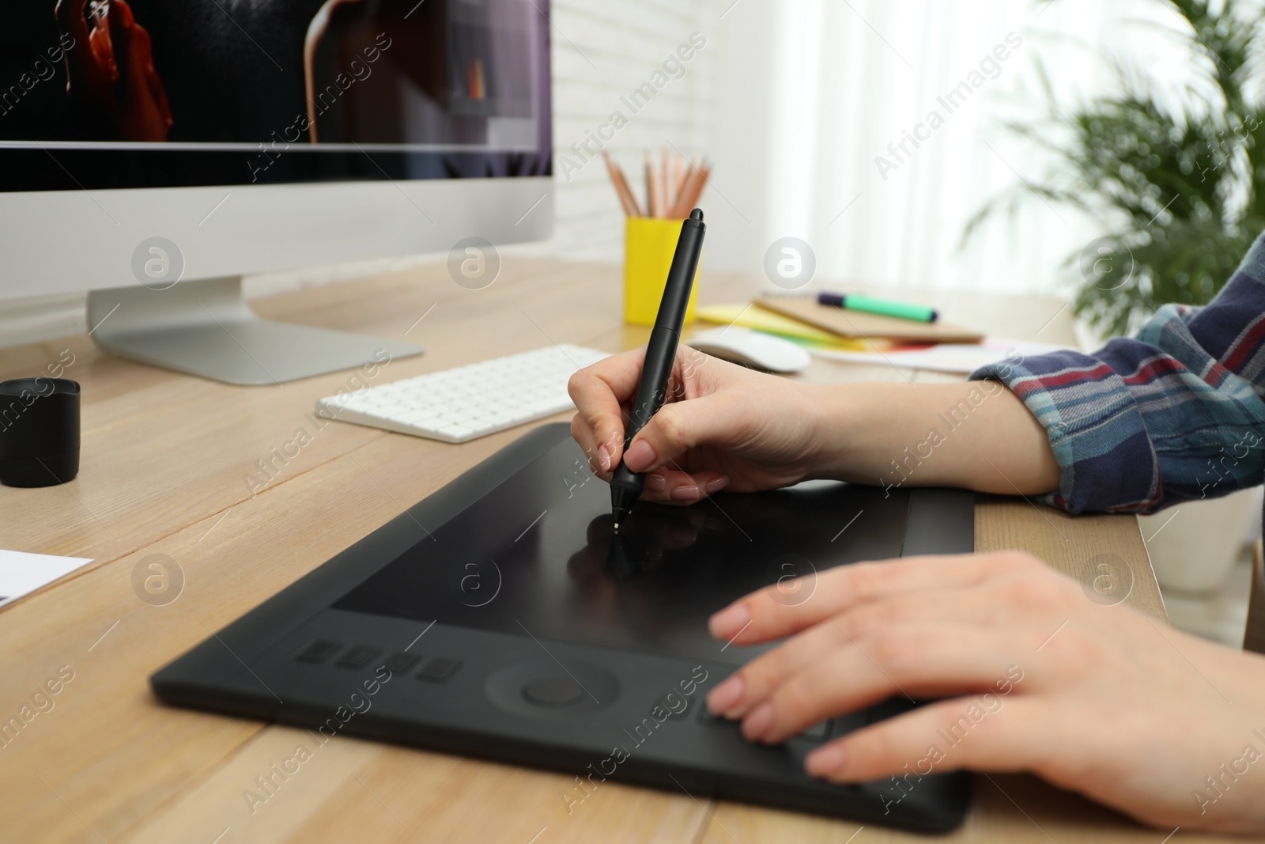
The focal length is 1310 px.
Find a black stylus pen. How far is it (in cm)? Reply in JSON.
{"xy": [659, 357], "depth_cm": 61.7}
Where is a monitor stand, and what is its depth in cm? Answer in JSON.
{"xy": [224, 334], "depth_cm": 86.2}
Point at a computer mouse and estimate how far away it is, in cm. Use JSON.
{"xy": [752, 348], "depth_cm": 85.5}
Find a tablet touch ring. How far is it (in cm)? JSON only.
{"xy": [550, 689], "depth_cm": 44.7}
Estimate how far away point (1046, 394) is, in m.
0.655
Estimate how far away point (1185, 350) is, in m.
0.664
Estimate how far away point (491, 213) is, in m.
0.976
